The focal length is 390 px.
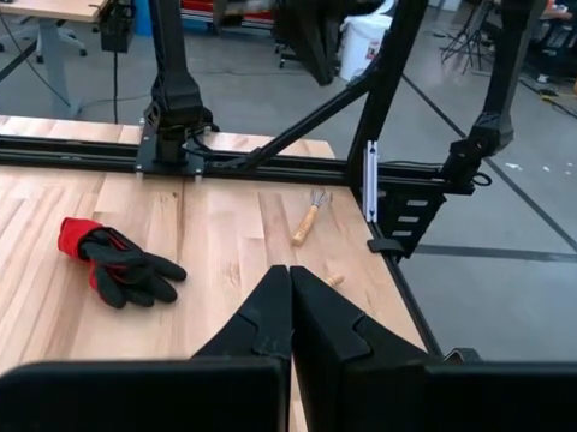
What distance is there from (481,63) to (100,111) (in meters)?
4.844

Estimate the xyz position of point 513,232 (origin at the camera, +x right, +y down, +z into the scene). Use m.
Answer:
(1.319, 0.096, 2.399)

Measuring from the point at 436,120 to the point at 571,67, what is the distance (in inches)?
109.37

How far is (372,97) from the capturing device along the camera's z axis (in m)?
0.703

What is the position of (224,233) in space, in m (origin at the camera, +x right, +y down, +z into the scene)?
(-0.106, 0.028, 0.629)

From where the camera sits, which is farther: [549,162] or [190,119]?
[549,162]

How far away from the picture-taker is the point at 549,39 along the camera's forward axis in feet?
16.761

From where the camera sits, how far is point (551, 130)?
3937 millimetres

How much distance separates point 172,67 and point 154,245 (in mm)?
289

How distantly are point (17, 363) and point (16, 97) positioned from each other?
9.287 feet

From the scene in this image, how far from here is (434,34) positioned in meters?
5.640

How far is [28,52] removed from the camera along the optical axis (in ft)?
9.878

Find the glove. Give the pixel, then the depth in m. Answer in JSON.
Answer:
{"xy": [120, 264], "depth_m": 0.459}

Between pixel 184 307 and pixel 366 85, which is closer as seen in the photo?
pixel 184 307

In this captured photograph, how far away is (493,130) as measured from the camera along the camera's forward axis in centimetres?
76.5

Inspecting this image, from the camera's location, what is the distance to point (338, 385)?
0.201 ft

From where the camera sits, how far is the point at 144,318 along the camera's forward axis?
474 mm

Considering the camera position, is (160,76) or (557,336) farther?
(557,336)
